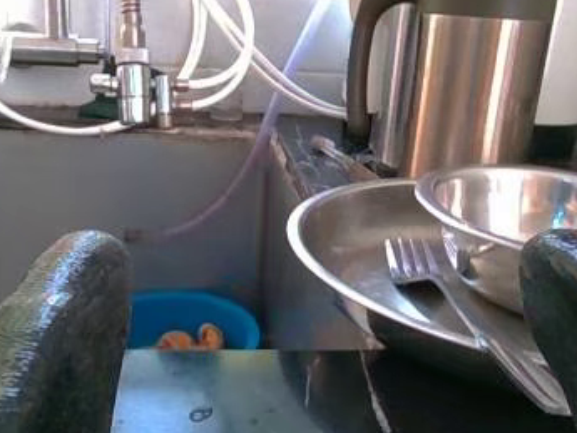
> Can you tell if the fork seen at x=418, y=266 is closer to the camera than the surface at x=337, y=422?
no
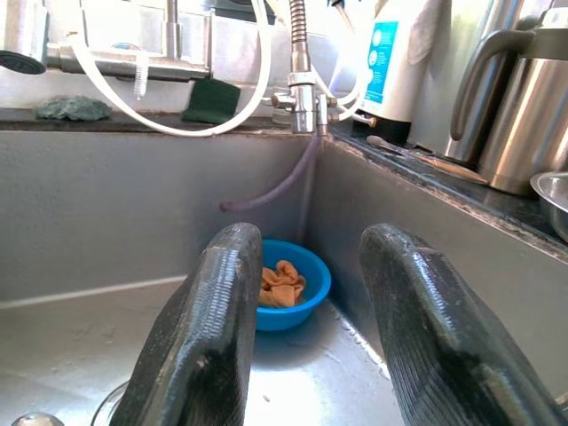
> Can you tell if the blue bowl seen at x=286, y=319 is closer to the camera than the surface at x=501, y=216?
no
